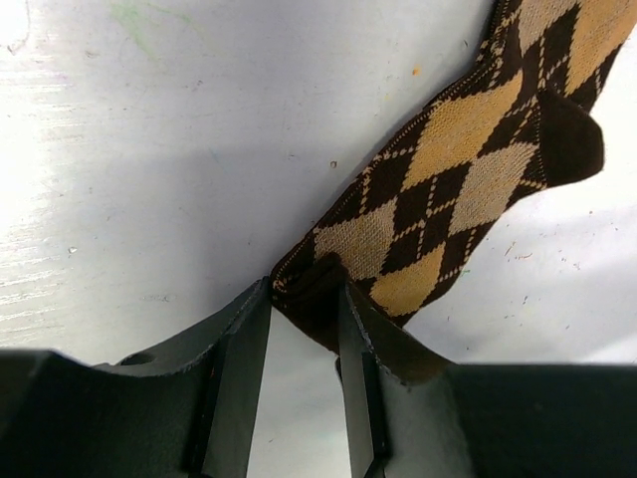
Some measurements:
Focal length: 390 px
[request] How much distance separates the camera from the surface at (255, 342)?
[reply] 120 millimetres
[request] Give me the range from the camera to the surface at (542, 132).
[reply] 162 millimetres
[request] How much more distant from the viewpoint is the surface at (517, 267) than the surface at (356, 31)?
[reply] 98 millimetres
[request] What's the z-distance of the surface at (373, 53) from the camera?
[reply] 125 millimetres
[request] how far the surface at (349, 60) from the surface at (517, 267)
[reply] 157 millimetres
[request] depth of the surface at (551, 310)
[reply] 259 millimetres
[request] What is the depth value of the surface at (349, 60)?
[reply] 123 millimetres
